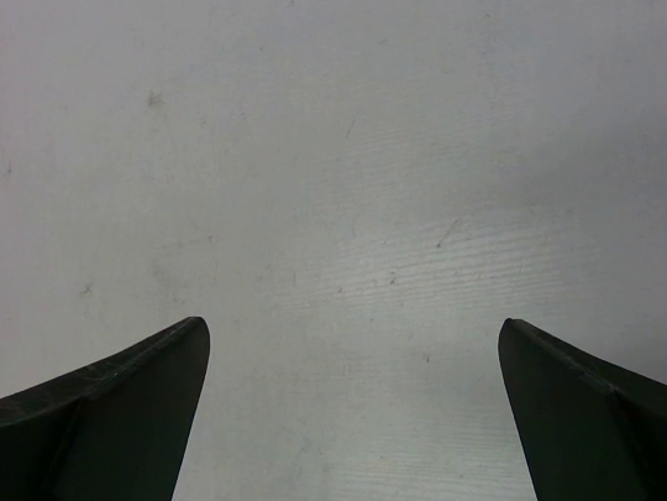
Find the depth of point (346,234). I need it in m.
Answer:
0.320 m
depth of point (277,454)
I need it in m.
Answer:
0.326 m
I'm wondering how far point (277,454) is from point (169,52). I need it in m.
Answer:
0.327 m
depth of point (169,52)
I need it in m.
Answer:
0.409 m
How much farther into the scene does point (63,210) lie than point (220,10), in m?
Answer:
0.059 m
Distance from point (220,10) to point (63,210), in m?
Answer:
0.226 m
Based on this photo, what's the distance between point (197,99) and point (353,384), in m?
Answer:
0.251 m
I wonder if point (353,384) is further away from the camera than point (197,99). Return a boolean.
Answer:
false
